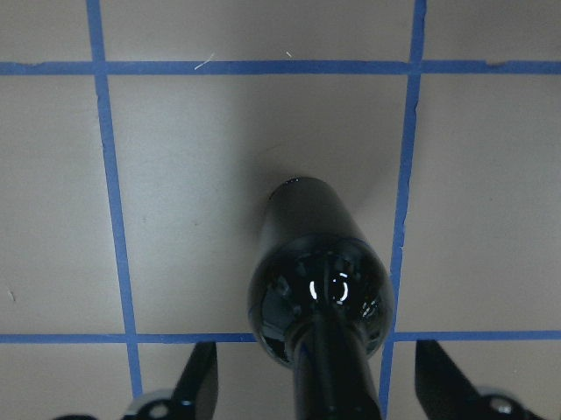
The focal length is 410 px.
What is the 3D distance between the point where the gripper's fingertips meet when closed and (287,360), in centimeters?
2.8

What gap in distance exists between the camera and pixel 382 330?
0.192 meters

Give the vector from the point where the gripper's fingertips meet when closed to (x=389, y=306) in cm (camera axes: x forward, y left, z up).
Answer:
(3.6, -3.9, 1.1)

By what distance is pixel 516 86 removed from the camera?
313 millimetres

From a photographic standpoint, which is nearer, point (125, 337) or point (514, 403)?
point (514, 403)

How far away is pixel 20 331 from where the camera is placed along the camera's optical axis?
14.76 inches

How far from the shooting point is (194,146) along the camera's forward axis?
32.6cm

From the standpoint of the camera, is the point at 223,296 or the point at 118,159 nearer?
the point at 118,159

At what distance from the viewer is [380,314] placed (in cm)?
18.7

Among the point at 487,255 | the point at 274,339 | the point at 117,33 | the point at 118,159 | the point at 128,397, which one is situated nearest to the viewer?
the point at 274,339

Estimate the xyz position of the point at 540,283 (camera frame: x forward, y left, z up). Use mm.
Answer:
(363, -230, -67)

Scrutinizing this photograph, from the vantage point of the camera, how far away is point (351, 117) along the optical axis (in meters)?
0.319

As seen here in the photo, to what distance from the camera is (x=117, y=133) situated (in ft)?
1.058

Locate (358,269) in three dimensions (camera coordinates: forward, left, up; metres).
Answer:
(0.185, -0.034, -0.028)

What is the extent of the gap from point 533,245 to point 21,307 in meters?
0.460

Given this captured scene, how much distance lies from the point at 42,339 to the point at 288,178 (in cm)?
27.6

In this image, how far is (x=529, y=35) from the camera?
302 mm

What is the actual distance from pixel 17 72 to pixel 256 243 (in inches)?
9.02

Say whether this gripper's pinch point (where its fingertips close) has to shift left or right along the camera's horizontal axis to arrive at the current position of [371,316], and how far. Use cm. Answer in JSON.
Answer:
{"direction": "right", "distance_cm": 2.7}

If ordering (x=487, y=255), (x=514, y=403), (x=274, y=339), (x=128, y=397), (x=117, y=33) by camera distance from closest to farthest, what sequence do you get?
(x=514, y=403) → (x=274, y=339) → (x=117, y=33) → (x=487, y=255) → (x=128, y=397)

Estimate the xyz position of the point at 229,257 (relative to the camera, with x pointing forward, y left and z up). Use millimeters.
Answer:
(354, 48, -42)

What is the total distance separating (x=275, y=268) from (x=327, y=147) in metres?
0.161

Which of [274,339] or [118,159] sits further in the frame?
[118,159]

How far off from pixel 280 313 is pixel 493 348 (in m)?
0.296

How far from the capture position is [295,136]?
0.323 m

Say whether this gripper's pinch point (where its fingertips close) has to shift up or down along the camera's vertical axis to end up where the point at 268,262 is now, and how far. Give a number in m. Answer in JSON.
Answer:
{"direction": "up", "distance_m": 0.032}

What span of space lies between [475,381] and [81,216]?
15.59 inches
